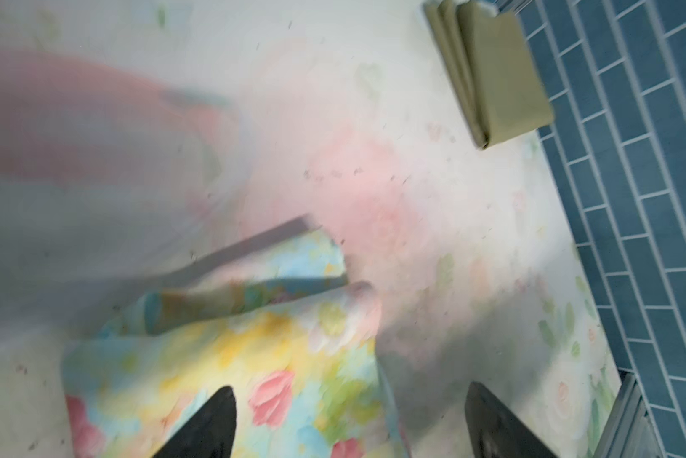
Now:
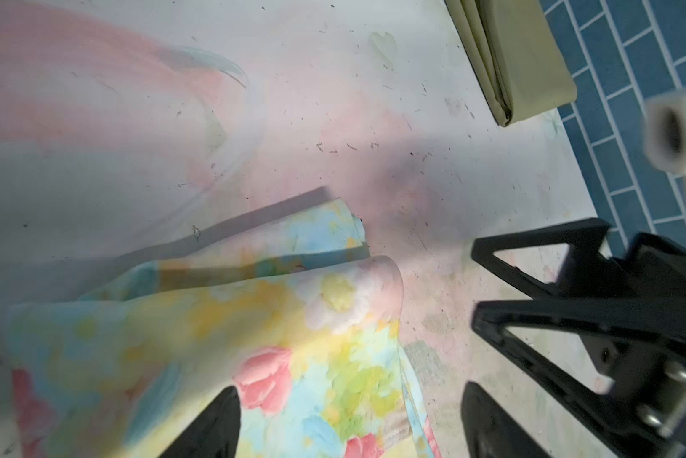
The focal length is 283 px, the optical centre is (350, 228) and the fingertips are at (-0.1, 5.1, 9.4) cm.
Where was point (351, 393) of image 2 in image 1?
[337, 404]
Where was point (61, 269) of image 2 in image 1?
[77, 288]
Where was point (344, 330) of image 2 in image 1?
[335, 351]
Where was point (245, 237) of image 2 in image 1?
[234, 267]
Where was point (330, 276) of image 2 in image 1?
[325, 304]
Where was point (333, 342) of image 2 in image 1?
[326, 362]
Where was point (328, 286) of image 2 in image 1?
[324, 314]
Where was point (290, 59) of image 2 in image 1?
[281, 93]
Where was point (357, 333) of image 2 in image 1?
[344, 352]
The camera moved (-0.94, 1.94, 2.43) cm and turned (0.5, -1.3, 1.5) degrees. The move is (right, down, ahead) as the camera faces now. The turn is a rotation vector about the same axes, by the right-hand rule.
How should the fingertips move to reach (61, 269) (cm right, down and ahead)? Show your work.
Same point in image 1: (77, 288)
Lens distortion: small
Corrected for the turn = (77, 288) rotated by (-0.5, 1.3, -1.5) degrees = (90, 296)
Disparity in x = 90 - 61 = 29 px
Pixels from centre = 90 - 350 = -260 px
Depth = (focal length × move right - pixels from centre × move ahead) / disparity = (283 × (-0.94) - (-260) × 2.43) / 29 = (-266.02 - (-631.8)) / 29 = 365.78 / 29 = 12.6 cm
Right of the camera ≈ -12.9 cm
Down from the camera ≈ 1.6 cm
Offset = (right, down, depth) - fingertips = (-12.9, 1.6, 12.6) - (-0.1, 5.1, 9.4) = (-12.8, -3.5, 3.2) cm
Between the fingers? no
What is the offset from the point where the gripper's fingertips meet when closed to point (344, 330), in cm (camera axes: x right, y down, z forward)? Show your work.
Same point in image 1: (335, 351)
Lens distortion: small, but non-square pixels can throw off triangulation
Depth ≈ 15.8 cm
Right of the camera ≈ -0.3 cm
Down from the camera ≈ 5.3 cm
Offset = (right, down, depth) - fingertips = (-0.3, 5.3, 15.8) - (-0.1, 5.1, 9.4) = (-0.2, 0.2, 6.4) cm
Between the fingers? no
